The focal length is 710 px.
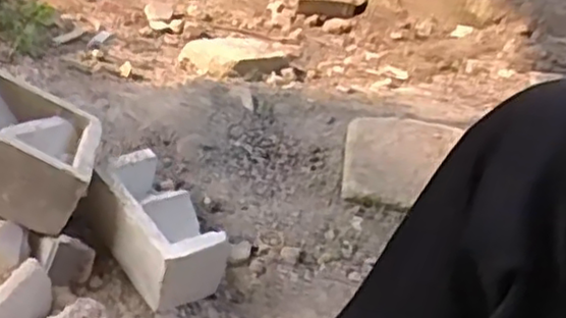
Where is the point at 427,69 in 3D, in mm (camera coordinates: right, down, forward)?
(342, -221, 1831)

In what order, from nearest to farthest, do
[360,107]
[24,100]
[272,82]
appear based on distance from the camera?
[24,100] → [360,107] → [272,82]

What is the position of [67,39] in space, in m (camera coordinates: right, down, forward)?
(-0.559, -0.313, 1.773)

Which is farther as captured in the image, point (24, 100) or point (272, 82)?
point (272, 82)

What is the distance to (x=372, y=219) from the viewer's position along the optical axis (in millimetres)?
1079

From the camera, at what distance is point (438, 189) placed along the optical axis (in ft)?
1.824

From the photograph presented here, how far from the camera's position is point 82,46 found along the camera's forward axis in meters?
1.723

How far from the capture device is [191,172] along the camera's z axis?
1096mm

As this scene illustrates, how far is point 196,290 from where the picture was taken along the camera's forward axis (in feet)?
3.103

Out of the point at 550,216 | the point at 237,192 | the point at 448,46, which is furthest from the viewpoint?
the point at 448,46

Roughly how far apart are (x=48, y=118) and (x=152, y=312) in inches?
11.98

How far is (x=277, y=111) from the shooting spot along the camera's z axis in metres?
1.341

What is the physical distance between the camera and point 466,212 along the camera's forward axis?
47.1 cm

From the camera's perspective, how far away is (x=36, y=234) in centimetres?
88.5

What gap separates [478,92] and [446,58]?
0.319 meters

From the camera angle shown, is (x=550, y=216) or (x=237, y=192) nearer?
(x=550, y=216)

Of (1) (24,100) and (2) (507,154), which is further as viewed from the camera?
(1) (24,100)

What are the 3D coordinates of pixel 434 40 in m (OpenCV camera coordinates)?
(0.392, -0.319, 1.997)

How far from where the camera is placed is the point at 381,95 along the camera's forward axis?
1.446 metres

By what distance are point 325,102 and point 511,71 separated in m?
0.468

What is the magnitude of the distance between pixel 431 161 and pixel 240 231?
33.4 cm

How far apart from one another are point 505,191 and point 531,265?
0.043 meters

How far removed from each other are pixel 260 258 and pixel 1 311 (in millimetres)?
365
